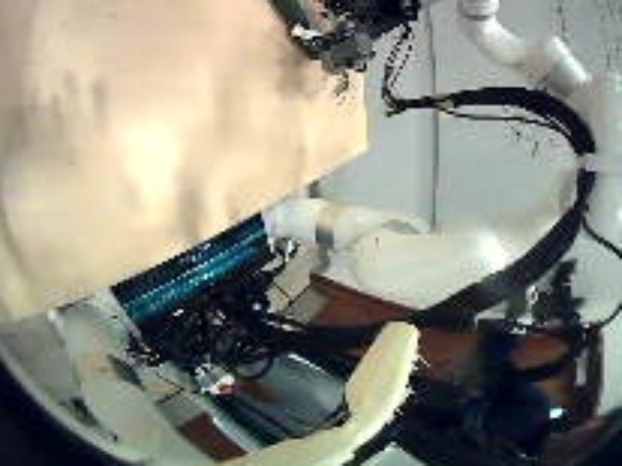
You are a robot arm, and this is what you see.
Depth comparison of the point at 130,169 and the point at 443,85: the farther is the point at 443,85.
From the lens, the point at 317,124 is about 0.480 meters away.
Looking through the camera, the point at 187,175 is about 0.306 meters away.
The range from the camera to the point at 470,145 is 0.879 meters.
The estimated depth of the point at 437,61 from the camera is 0.716 meters.
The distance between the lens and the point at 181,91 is 0.246 meters.
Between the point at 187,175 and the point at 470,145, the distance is 1.133 meters.
